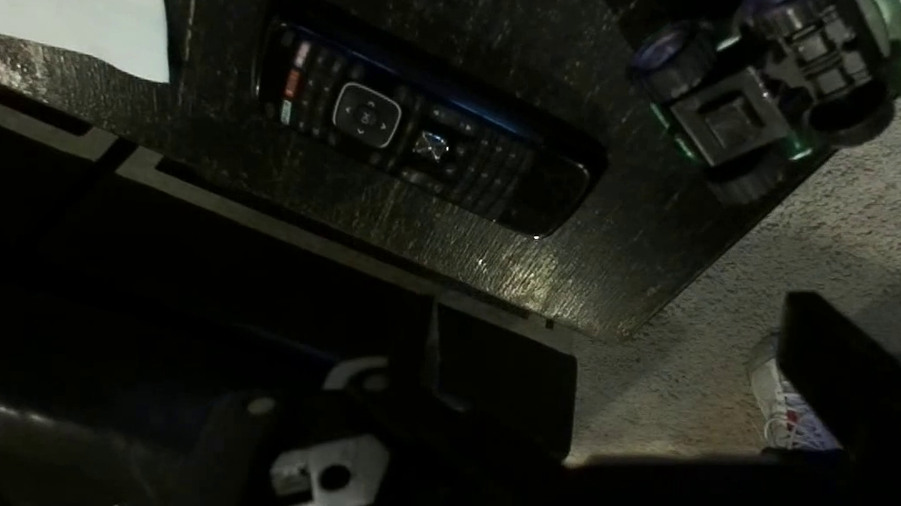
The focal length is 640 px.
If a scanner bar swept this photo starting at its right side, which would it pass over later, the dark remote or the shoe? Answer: the dark remote
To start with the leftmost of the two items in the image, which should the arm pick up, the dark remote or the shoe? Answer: the dark remote
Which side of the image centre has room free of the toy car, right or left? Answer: left
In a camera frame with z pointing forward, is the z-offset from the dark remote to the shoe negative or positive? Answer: positive
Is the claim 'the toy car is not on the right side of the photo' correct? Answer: no
